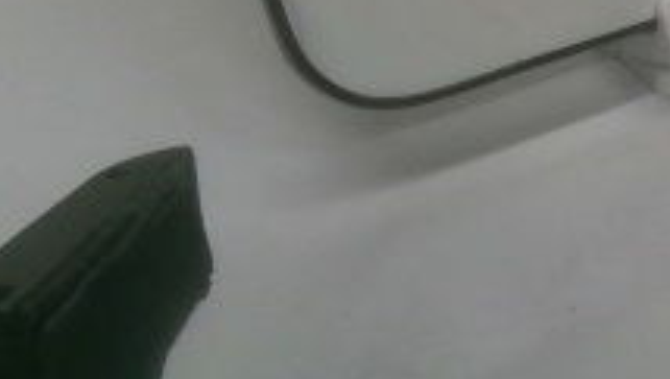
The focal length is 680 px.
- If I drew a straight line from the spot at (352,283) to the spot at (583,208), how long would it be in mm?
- Measured point to point, the spot at (352,283) and the spot at (583,208) are 71 millimetres apart.
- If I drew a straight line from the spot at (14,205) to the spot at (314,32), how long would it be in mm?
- Measured point to point, the spot at (14,205) and the spot at (314,32) are 101 millimetres apart.
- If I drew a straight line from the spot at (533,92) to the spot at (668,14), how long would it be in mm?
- Measured point to point, the spot at (533,92) and the spot at (668,14) are 51 millimetres apart.
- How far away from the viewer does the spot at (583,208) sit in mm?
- In camera coordinates, the spot at (583,208) has a depth of 192 millimetres.
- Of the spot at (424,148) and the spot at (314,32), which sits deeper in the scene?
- Seen from the camera, of the spot at (424,148) and the spot at (314,32) the further one is the spot at (424,148).
